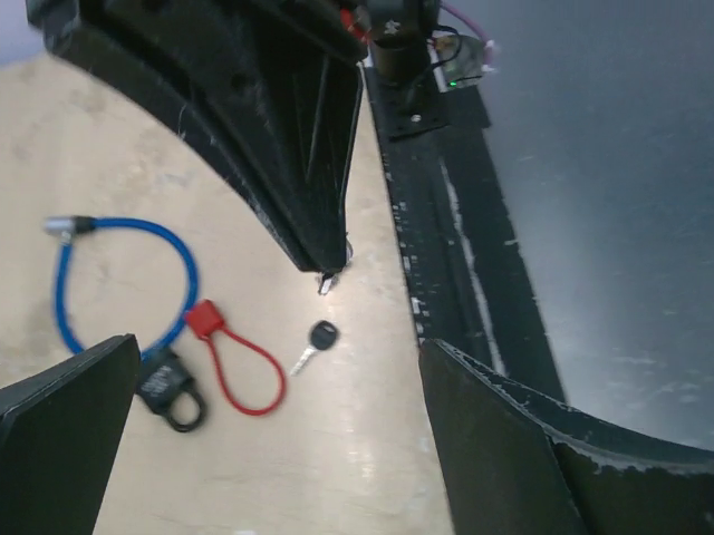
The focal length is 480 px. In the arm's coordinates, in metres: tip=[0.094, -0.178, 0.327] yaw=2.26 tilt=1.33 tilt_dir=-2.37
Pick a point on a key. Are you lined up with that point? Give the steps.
Key: at (324, 334)
Where the gripper would land, going straight down: (393, 458)
Error right in the picture ≈ -0.058 m
Error up in the picture ≈ 0.117 m
Picture right, in the arm's axes = (cos(yaw), sin(yaw)) = (cos(2.26), sin(2.26)) = (-0.636, 0.772)
Picture up, in the arm's axes = (-sin(yaw), cos(yaw)) = (-0.772, -0.636)
Move = error right × picture right + error up × picture up = -0.058 × (-0.636, 0.772) + 0.117 × (-0.772, -0.636) = (-0.053, -0.119) m
Target = tip + move = (0.094, -0.178) + (-0.053, -0.119) = (0.041, -0.297) m
Distance to move = √((-0.053)² + (-0.119)²) = 0.130 m
Lined up (within 0.02 m)? 0.130 ≥ 0.02, so no
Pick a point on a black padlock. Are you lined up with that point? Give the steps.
Black padlock: at (165, 379)
Where the gripper would land, going straight down: (393, 458)
Error right in the picture ≈ -0.216 m
Error up in the picture ≈ 0.077 m
Picture right, in the arm's axes = (cos(yaw), sin(yaw)) = (cos(2.26), sin(2.26)) = (-0.636, 0.772)
Picture up, in the arm's axes = (-sin(yaw), cos(yaw)) = (-0.772, -0.636)
Move = error right × picture right + error up × picture up = -0.216 × (-0.636, 0.772) + 0.077 × (-0.772, -0.636) = (0.078, -0.216) m
Target = tip + move = (0.094, -0.178) + (0.078, -0.216) = (0.172, -0.394) m
Distance to move = √(0.078² + (-0.216)²) = 0.230 m
Lined up (within 0.02 m)? 0.230 ≥ 0.02, so no
